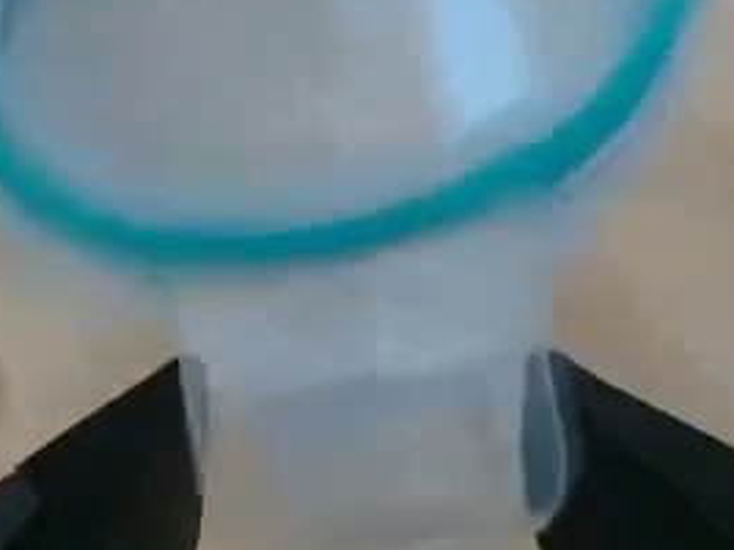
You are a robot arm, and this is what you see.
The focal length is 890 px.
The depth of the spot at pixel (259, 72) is 23.2 centimeters.
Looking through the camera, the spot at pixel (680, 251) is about 19.9 centimeters away.
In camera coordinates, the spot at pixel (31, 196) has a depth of 22.1 centimeters.
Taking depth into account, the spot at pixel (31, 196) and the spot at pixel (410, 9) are 11.1 centimeters apart.
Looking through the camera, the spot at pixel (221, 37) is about 24.1 centimeters away.
